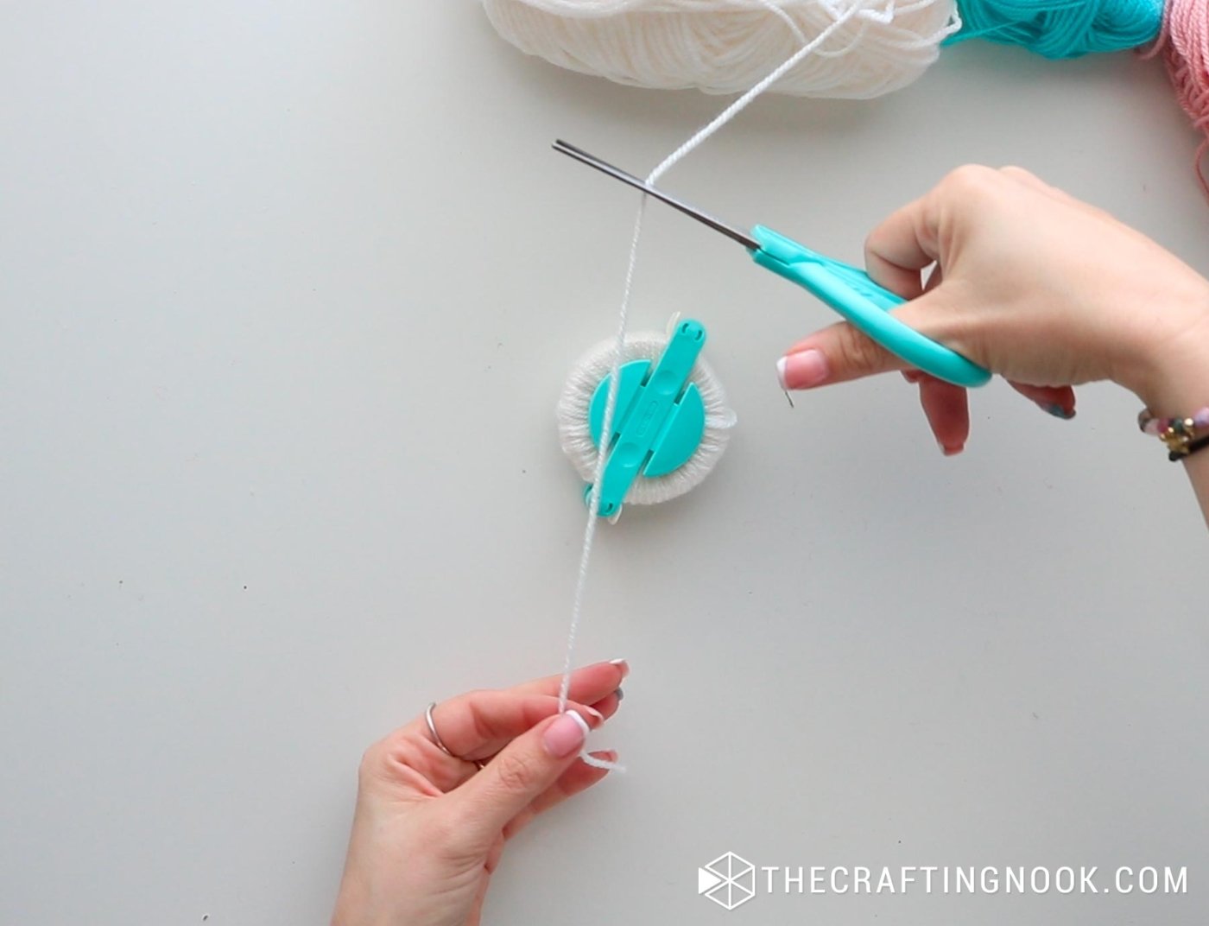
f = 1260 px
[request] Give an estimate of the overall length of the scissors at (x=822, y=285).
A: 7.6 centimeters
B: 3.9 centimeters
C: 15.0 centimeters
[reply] C
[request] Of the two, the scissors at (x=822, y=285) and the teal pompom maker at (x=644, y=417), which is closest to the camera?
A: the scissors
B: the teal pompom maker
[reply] A
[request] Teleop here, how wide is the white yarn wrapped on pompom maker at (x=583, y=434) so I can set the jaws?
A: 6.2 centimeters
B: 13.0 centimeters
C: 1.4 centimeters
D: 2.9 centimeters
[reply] A
